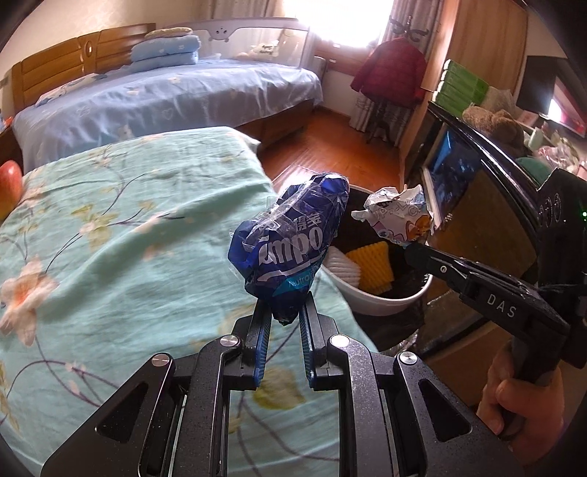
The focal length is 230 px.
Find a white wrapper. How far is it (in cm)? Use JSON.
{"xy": [400, 217], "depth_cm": 15.1}
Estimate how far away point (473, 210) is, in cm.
38.0
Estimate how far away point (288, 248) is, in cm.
10.7
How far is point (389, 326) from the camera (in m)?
0.217
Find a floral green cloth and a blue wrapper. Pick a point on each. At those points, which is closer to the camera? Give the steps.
Floral green cloth: pixel (115, 267), depth ≈ 15.2 cm
Blue wrapper: pixel (278, 249), depth ≈ 10.4 cm
Depths: 10.4 < 15.2
Closer to the camera: blue wrapper
